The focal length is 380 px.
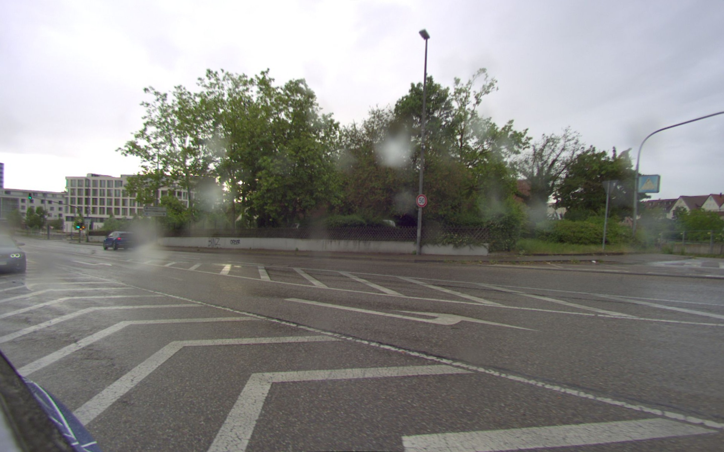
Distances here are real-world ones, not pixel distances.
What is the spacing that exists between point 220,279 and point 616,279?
439 inches

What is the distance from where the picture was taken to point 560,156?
2302 centimetres

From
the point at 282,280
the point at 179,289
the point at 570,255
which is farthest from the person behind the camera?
the point at 570,255

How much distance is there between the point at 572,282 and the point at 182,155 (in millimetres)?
30002

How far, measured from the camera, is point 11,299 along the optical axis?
849 centimetres

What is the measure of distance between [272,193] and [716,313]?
22.4m

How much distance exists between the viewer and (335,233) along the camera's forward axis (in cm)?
2470

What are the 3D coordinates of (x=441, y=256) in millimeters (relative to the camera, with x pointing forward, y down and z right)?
(17454, 1429, 3934)

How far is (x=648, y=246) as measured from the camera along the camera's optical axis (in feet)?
60.1

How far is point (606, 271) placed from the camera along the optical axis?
11231mm

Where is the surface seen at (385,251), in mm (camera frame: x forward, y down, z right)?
(19837, 1379, 1551)

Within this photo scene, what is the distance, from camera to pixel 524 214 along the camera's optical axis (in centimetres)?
1635

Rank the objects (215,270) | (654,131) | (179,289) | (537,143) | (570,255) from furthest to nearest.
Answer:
1. (537,143)
2. (654,131)
3. (570,255)
4. (215,270)
5. (179,289)

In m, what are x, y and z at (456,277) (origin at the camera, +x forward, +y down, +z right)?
(10.92, 1.49, 2.89)

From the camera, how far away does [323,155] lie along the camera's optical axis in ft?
90.3

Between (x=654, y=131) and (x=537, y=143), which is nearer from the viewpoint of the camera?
(x=654, y=131)

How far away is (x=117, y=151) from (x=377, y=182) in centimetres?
2790

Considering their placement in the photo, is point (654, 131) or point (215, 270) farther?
point (654, 131)

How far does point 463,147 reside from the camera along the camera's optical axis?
2500cm

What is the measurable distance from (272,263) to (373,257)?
4.60 metres

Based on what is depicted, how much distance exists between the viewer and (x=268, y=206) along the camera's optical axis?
2759 centimetres

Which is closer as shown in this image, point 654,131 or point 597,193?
point 654,131

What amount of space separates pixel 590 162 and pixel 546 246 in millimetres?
10302
